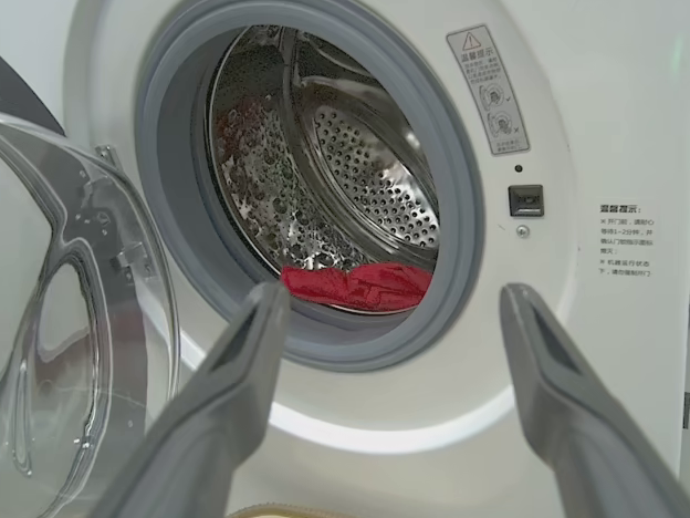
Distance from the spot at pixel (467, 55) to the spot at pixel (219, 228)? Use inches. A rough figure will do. 12 inches
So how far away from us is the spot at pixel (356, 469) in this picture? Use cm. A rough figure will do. 50 centimeters
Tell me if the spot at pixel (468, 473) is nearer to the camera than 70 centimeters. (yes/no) yes
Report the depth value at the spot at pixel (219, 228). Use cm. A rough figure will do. 54 centimeters
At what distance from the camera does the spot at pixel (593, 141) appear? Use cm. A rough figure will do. 28 centimeters
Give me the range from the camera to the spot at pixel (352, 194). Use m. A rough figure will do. 0.81 meters
